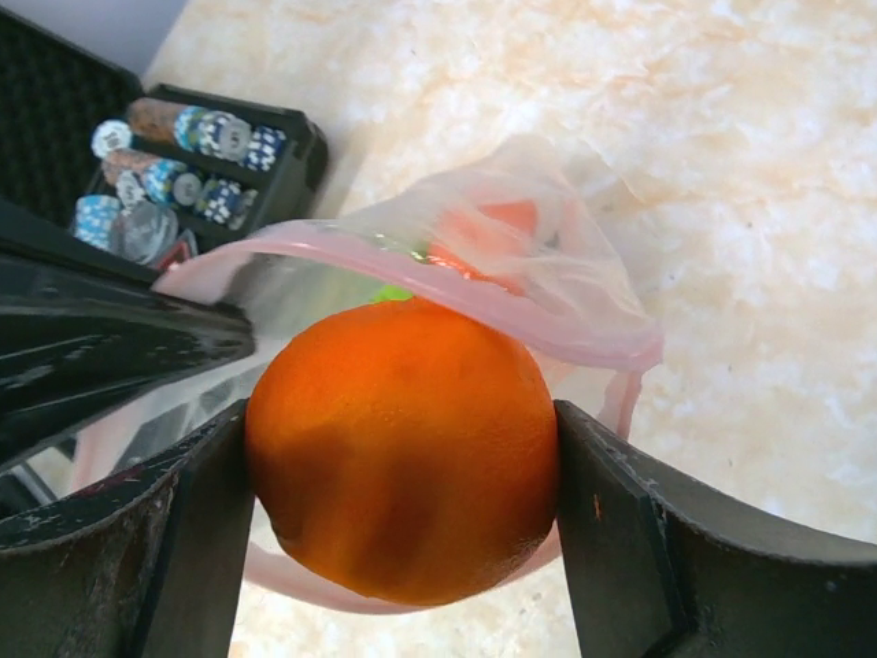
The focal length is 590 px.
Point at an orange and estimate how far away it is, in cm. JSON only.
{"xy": [404, 469], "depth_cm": 11.0}
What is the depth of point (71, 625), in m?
0.06
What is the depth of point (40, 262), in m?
0.13
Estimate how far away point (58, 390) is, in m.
0.14
